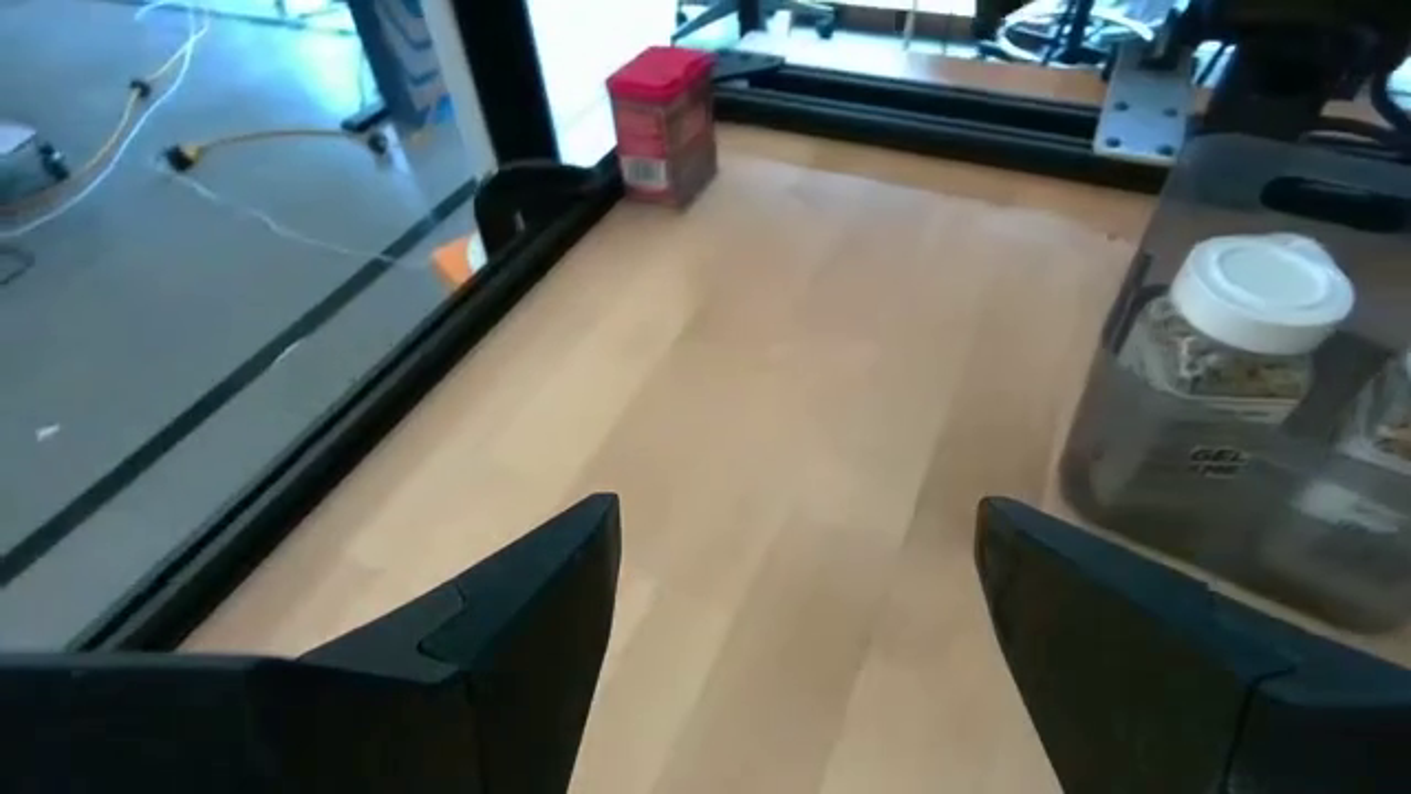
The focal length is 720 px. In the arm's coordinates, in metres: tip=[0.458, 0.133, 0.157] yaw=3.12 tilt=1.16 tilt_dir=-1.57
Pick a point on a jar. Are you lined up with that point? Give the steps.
Jar: at (1251, 309)
Where the gripper would land if it went straight down: below the image
Error right in the image ≈ 0.149 m
Error up in the image ≈ 0.106 m
Image right, in the arm's axes = (cos(yaw), sin(yaw)) = (cos(3.12), sin(3.12)) = (-1.000, 0.022)
Image up, in the arm's axes = (-sin(yaw), cos(yaw)) = (-0.022, -1.000)
Move = error right × image right + error up × image up = 0.149 × (-1.000, 0.022) + 0.106 × (-0.022, -1.000) = (-0.151, -0.103) m
Target = tip + move = (0.458, 0.133) + (-0.151, -0.103) = (0.307, 0.030) m
Length of the move = √((-0.151)² + (-0.103)²) = 0.183 m
Lined up (within 0.02 m)? 0.183 ≥ 0.02, so no
